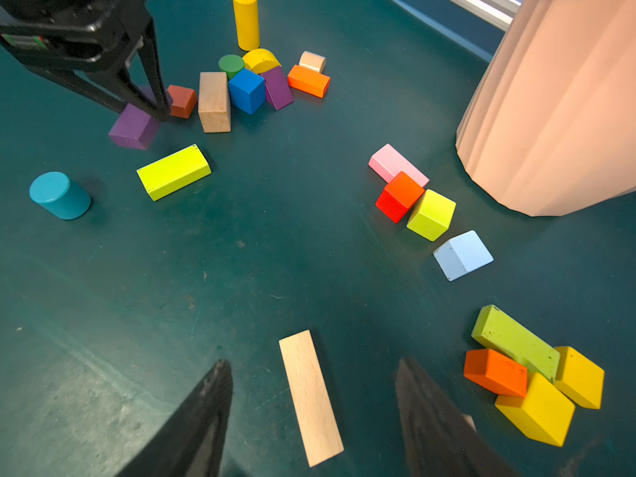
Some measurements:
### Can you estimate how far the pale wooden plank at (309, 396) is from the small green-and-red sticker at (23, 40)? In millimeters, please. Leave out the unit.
287

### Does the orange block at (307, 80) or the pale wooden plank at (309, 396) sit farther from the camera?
orange block

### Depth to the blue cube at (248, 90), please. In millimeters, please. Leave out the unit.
292

